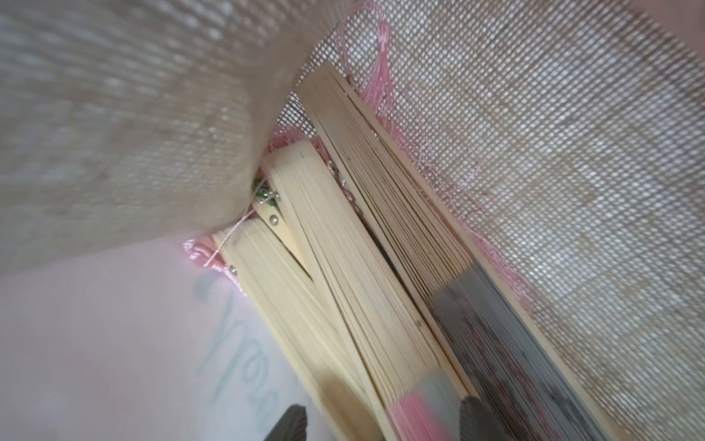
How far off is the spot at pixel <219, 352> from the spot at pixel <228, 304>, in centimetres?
2.3

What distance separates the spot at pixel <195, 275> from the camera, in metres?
0.161

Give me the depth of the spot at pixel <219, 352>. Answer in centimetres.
15.0

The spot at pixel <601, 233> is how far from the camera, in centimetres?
13.1

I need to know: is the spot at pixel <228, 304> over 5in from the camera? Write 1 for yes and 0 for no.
1

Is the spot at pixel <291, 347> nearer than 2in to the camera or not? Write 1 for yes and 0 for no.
0

